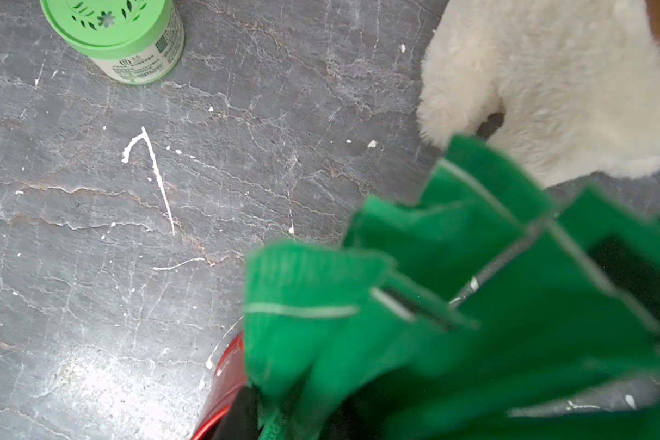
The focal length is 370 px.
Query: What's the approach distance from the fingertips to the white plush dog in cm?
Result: approximately 11.8 cm
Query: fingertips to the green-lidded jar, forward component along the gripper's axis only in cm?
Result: approximately 15.5 cm
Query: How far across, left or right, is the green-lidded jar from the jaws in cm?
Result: 10.4 cm to the left
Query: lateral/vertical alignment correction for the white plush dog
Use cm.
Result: 11.4 cm to the right, 6.8 cm up
